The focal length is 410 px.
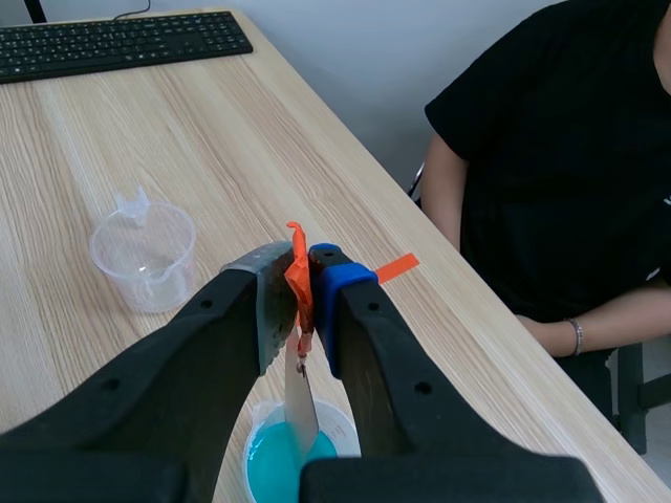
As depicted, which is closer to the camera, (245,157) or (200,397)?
(200,397)

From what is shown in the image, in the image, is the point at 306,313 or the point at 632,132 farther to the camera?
the point at 632,132

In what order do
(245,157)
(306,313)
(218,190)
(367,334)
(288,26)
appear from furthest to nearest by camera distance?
1. (288,26)
2. (245,157)
3. (218,190)
4. (306,313)
5. (367,334)

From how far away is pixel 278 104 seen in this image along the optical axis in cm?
67.2

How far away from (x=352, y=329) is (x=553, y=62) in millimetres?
668

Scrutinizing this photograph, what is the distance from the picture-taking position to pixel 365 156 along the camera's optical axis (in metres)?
0.64

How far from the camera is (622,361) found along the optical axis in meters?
1.28

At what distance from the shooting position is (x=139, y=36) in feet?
2.22

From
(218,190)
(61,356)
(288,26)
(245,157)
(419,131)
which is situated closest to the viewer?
(61,356)

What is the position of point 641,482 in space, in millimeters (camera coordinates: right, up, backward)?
(320, -250, -433)

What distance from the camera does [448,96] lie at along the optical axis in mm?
721

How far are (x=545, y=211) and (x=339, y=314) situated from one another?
63.2 cm

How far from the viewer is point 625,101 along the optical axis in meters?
0.55

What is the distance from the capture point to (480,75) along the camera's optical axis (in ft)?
2.20

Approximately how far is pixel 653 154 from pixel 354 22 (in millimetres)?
577

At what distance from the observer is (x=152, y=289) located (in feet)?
1.25

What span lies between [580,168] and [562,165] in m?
0.02

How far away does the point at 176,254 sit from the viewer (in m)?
0.47

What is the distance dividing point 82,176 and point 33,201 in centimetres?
6.2

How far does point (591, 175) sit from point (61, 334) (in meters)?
0.70

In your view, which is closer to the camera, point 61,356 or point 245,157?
point 61,356

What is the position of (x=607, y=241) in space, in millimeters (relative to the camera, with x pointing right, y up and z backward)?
(403, 12, -616)

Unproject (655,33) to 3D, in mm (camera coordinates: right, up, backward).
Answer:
(404, 279, -521)
